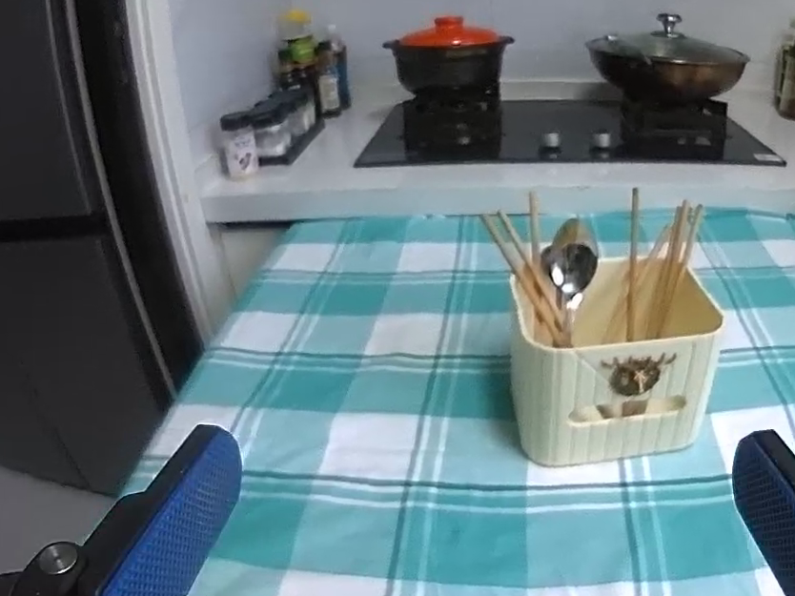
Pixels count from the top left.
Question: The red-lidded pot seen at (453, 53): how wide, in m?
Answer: Approximately 0.197 meters.

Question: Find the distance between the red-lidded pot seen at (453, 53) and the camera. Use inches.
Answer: The red-lidded pot seen at (453, 53) sits about 38.7 inches away.

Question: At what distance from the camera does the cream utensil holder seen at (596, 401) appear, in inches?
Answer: Roughly 16.9 inches from the viewpoint.

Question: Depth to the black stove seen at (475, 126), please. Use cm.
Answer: The camera is 105.4 centimeters from the black stove seen at (475, 126).

